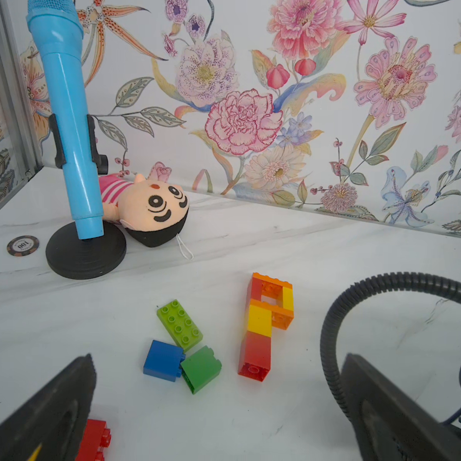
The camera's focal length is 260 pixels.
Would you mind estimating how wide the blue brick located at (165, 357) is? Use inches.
~1.5 in.

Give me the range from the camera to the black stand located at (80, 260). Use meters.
~0.375 m.

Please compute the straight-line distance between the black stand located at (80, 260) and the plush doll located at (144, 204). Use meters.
~0.118 m.

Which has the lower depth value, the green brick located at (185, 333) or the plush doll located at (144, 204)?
The green brick.

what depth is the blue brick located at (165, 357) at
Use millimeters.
~300 mm.

